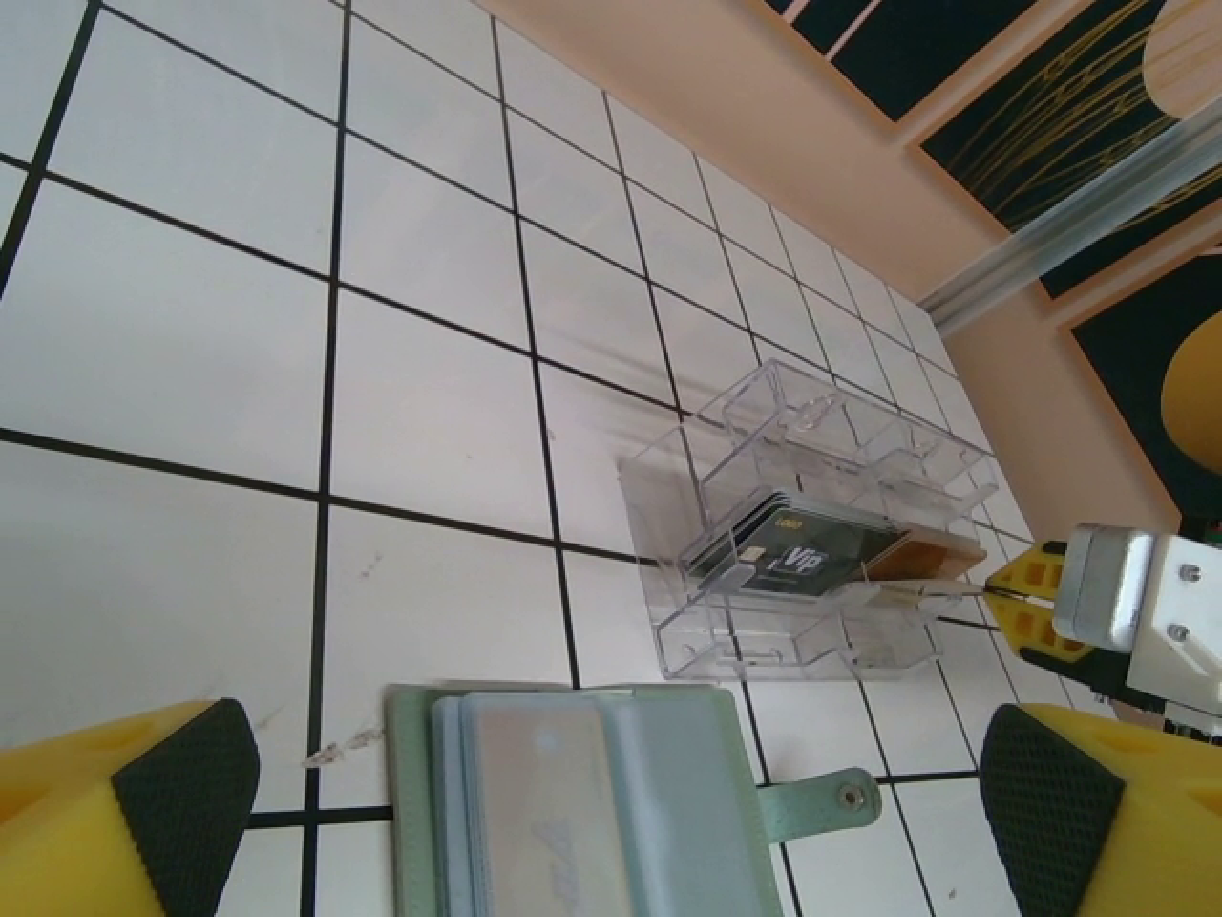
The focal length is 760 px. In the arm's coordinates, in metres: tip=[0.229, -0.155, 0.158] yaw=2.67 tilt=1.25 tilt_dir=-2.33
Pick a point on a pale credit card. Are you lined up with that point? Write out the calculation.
Pale credit card: pixel (545, 803)
Where the gripper would land if it went straight down: (217, 899)
Gap right in the picture ≈ 0.088 m
Gap up in the picture ≈ 0.035 m
Picture right, in the arm's axes = (cos(yaw), sin(yaw)) = (cos(2.67), sin(2.67)) = (-0.891, 0.454)
Picture up, in the arm's axes = (-sin(yaw), cos(yaw)) = (-0.454, -0.891)
Move = gap right · picture right + gap up · picture up = 0.088 · (-0.891, 0.454) + 0.035 · (-0.454, -0.891) = (-0.094, 0.009) m
Goal = tip + move = (0.229, -0.155) + (-0.094, 0.009) = (0.135, -0.146) m
Length of the move = √((-0.094)² + 0.009²) = 0.094 m
Lined up (within 0.02 m)? 0.094 ≥ 0.02, so no
